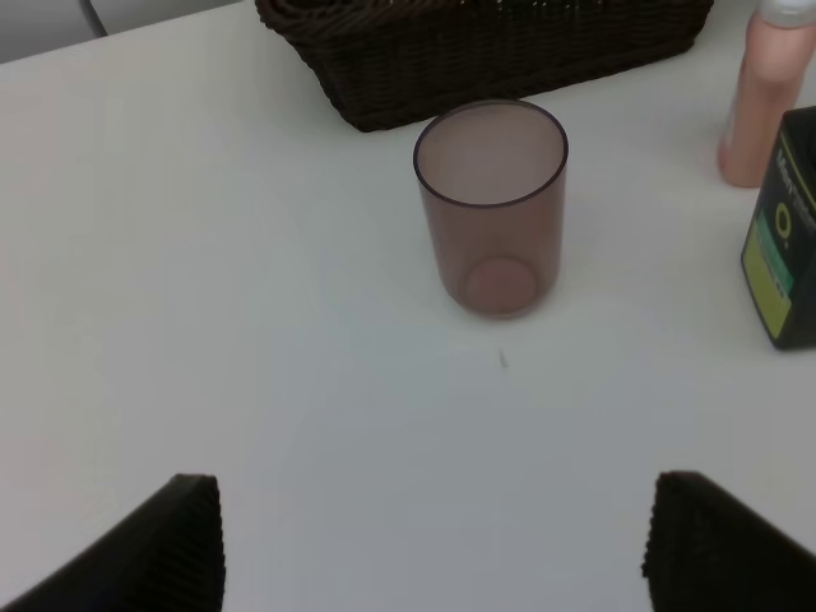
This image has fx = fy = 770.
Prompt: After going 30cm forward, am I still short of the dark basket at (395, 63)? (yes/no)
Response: yes

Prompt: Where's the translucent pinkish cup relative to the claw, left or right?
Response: Looks like right.

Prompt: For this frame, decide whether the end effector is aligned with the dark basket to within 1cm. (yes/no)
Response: no

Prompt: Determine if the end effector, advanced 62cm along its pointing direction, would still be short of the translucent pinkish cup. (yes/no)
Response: no

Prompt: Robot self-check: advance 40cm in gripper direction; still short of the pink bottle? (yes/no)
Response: no

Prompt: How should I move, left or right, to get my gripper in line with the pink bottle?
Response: Pretty sure it's right.

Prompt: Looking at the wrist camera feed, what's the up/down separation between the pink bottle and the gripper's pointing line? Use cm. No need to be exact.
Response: 5cm up in the wrist view.

